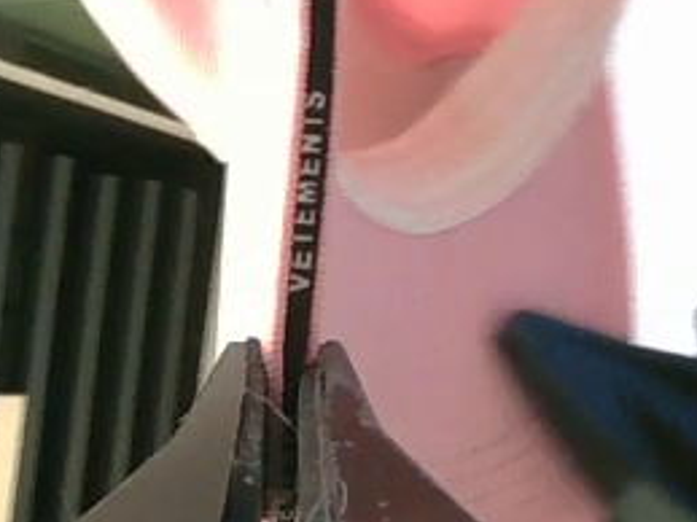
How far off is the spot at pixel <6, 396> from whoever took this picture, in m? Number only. 2.274
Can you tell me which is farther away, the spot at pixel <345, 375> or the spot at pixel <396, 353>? spot at pixel <396, 353>
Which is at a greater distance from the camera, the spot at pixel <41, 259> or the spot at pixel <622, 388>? spot at pixel <41, 259>
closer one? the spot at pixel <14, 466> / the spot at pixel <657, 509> spot at pixel <657, 509>
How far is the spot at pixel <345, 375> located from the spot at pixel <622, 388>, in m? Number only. 0.134
